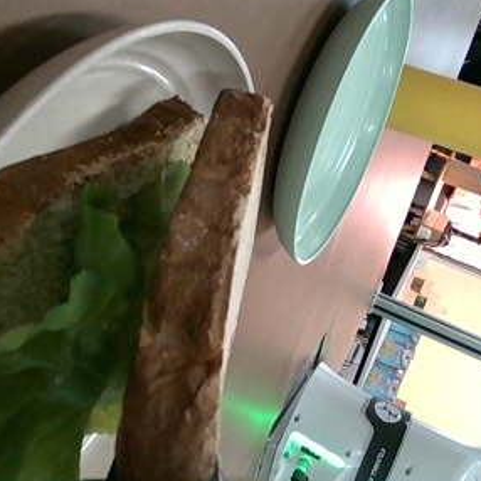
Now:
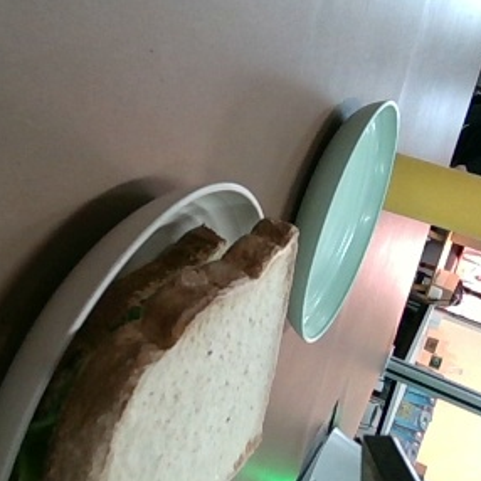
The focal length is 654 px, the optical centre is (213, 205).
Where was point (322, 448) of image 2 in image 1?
[307, 382]
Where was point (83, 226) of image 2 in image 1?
[2, 65]
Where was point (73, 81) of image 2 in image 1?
out of view
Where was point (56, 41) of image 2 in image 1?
out of view
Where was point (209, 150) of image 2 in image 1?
out of view
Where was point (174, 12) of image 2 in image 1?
out of view
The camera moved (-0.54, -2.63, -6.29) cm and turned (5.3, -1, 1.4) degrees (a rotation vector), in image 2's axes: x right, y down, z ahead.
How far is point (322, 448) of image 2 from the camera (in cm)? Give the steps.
Match in image 1: (307, 382)
Lens distortion: small
Without the rotation = (307, 382) rotated by (-5.3, 1, -1.4) degrees = (327, 447)
Shift in x = 327 - 322 = 5 px, too small to triangulate
Depth by eye ≈ 93.5 cm
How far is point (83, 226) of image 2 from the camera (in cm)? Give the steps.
Match in image 1: (2, 65)
Lens distortion: small
Without the rotation = (2, 65) rotated by (-5.3, 1, -1.4) degrees = (15, 133)
Shift in y = 133 - 226 = -93 px
Pixels from centre = 133 - 205 = -72 px
Depth = (focal length * move down - pixels from centre * move ahead) / shift = (654 * (-2.63) - (-72) * (-6.29)) / (-93) = (-1720.02 - 452.88) / (-93) = -2172.9 / (-93) = 23.4 cm
